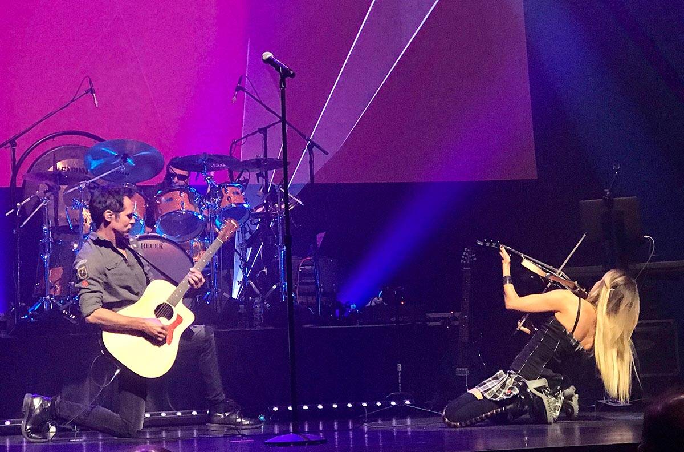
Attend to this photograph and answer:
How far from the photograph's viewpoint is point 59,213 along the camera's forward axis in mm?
8031

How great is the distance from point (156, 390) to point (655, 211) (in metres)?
5.03

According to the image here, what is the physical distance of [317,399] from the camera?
22.3 ft

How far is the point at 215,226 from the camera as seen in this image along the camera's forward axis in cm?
835

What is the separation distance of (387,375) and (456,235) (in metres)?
2.25

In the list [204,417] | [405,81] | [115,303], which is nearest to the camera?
[115,303]

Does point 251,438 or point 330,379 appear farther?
point 330,379

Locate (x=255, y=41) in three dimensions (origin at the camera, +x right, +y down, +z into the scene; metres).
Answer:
(-0.91, -1.95, 8.40)

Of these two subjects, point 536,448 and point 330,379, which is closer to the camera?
point 536,448

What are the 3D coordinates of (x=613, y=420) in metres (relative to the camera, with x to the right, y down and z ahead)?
(1.94, 1.39, 5.67)

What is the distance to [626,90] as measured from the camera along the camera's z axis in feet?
26.2

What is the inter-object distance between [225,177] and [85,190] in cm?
178

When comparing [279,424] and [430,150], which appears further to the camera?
[430,150]

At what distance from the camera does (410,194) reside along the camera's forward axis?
8648 millimetres

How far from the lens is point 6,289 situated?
8.14 metres

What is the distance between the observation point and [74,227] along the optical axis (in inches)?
311

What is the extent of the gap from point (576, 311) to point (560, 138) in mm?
3098

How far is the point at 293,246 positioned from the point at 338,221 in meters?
0.59

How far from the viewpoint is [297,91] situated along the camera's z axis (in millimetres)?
8344

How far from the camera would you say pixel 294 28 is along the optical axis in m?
8.09

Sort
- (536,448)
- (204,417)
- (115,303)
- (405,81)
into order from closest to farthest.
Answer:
(536,448) → (115,303) → (204,417) → (405,81)

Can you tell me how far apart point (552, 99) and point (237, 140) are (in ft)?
11.2

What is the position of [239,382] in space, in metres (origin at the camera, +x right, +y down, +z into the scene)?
(-0.87, 1.32, 6.73)
